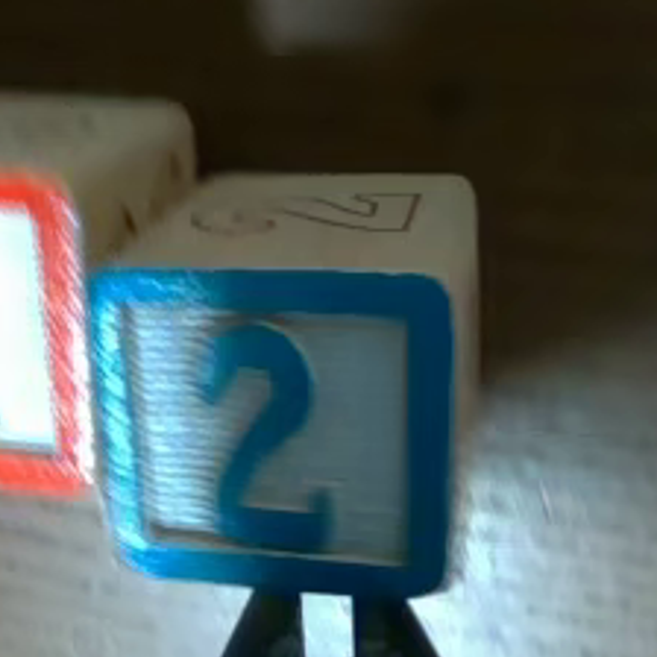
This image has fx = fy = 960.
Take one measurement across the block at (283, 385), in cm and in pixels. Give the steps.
Real span ≈ 3.9 cm
Opposite edges: (283, 177), (283, 588)
Apparent span = 588 − 177 = 411 px
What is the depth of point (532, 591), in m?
0.113
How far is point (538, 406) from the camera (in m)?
0.104
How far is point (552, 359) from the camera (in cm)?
10.2
